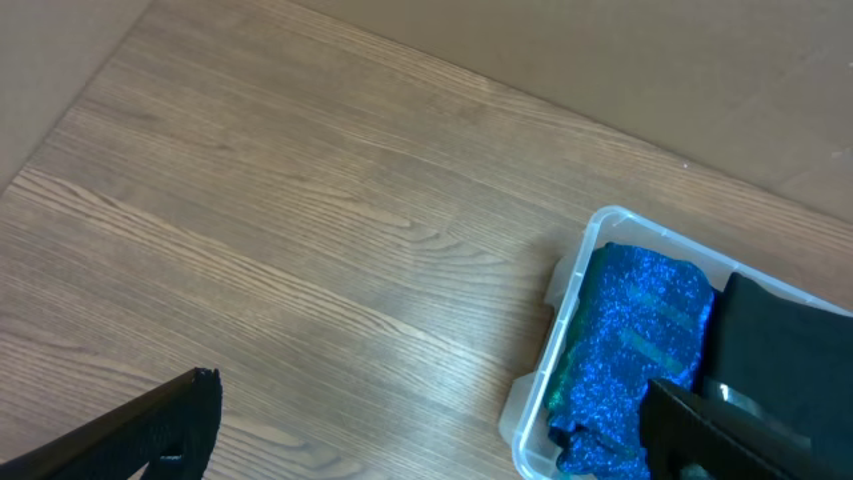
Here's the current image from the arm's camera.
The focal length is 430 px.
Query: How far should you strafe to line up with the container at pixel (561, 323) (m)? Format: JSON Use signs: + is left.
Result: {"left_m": -0.125}
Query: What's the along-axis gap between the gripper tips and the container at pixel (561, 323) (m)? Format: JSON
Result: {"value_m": 0.262}
